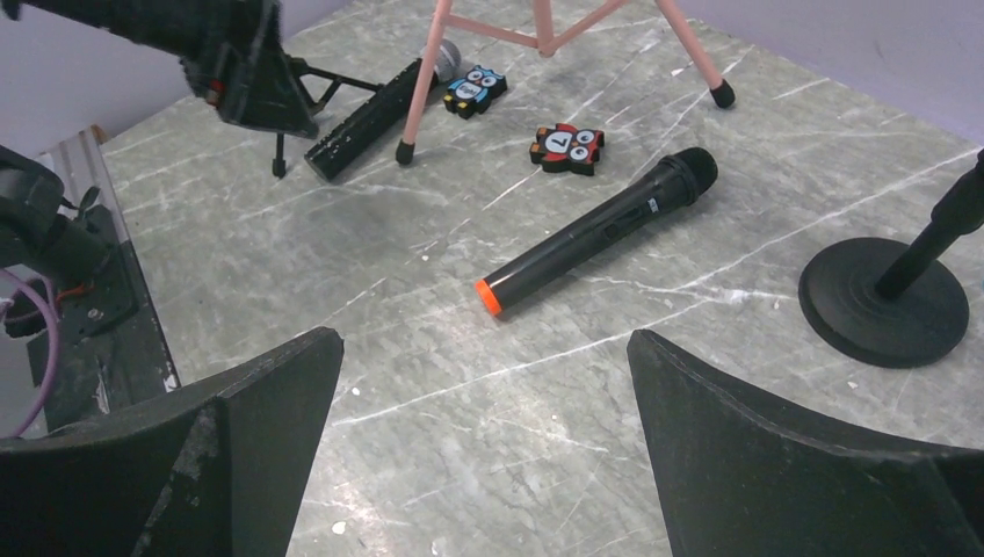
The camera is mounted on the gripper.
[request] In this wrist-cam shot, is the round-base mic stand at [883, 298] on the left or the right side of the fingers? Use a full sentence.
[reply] From the hand's current position, the round-base mic stand is to the right.
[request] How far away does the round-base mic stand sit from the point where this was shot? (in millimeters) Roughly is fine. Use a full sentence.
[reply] The round-base mic stand has a depth from the camera of 376 mm.
